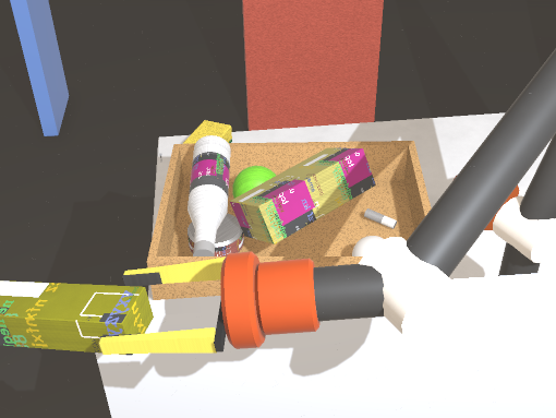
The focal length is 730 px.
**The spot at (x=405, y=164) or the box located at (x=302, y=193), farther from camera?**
spot at (x=405, y=164)

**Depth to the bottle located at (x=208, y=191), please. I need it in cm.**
107.1

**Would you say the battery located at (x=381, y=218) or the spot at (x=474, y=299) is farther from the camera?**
battery located at (x=381, y=218)

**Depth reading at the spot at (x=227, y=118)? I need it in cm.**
296.8

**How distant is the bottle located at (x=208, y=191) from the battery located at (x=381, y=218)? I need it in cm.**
27.6

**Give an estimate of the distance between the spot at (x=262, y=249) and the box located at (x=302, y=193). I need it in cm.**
12.8

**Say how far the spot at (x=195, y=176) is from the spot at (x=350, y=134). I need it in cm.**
38.6

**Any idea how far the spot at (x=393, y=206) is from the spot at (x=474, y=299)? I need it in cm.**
52.1

